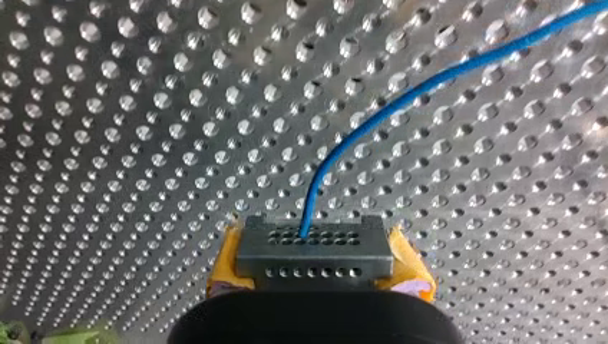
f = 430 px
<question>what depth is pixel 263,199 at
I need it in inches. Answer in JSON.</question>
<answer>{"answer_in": 10.5}</answer>
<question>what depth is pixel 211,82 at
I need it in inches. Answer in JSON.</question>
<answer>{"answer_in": 8.5}</answer>
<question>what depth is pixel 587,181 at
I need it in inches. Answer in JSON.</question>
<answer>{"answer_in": 8.8}</answer>
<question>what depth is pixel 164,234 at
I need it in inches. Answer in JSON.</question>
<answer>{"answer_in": 12.1}</answer>
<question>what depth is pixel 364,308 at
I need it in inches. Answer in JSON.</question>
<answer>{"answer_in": 3.2}</answer>
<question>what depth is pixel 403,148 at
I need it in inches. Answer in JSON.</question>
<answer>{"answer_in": 8.9}</answer>
